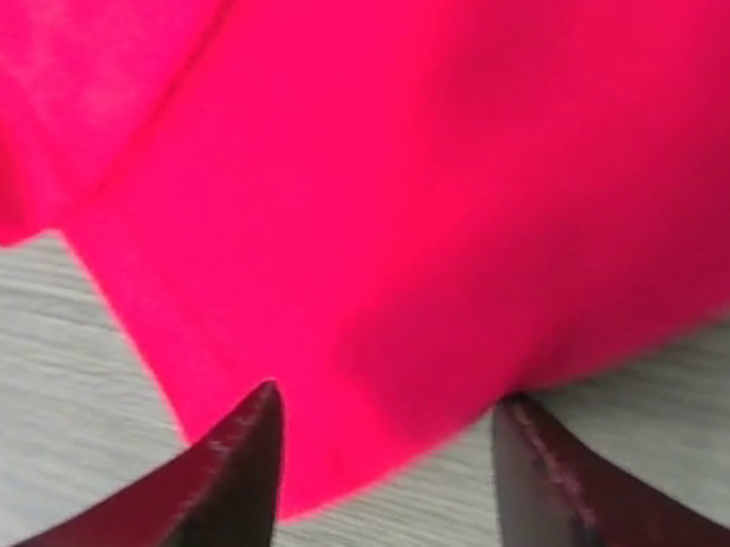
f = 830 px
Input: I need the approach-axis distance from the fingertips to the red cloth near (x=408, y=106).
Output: Roughly 3.2 cm.
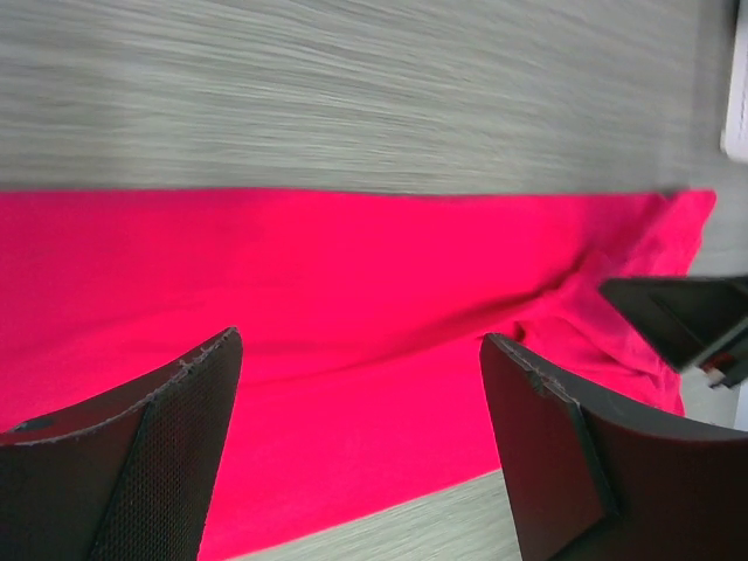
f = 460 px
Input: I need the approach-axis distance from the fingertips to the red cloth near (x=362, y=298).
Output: Roughly 8.9 cm.
